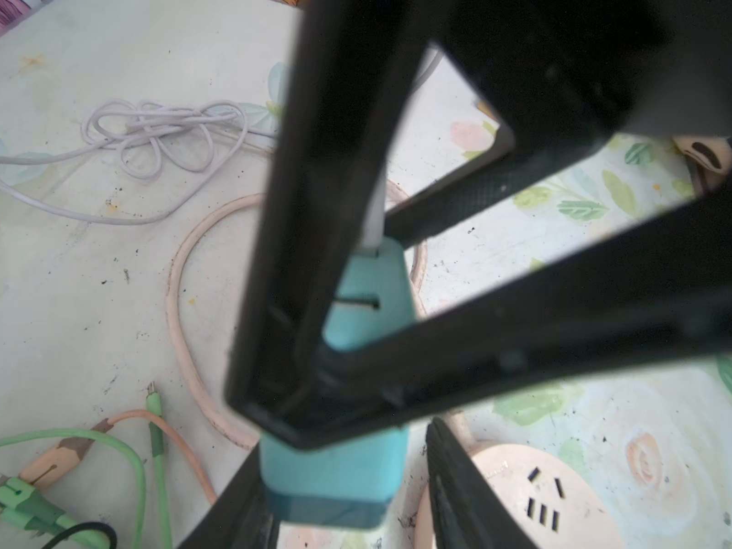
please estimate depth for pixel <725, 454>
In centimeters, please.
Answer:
approx. 21.2 centimeters
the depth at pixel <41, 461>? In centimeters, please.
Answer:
approx. 15.6 centimeters
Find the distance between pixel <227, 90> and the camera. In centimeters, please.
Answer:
approx. 29.7 centimeters
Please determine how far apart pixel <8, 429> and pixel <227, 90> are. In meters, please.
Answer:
approx. 0.289 meters
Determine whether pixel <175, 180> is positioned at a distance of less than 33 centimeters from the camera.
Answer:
yes
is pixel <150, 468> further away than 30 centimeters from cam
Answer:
no
